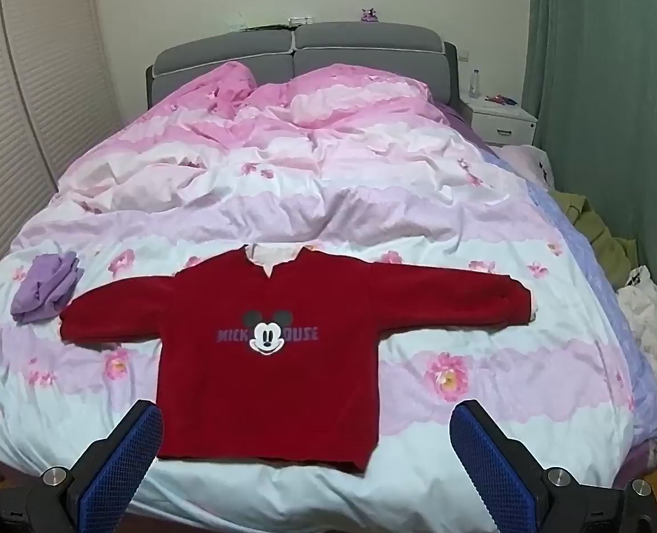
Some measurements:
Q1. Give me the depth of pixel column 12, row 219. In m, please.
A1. 1.220 m

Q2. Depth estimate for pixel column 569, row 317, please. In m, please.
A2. 0.524 m

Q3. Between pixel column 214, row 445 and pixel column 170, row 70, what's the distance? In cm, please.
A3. 220.3 cm

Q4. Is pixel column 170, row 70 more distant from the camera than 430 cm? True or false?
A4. false

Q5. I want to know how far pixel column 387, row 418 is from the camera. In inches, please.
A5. 17.7 in

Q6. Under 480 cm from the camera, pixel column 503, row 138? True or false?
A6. true

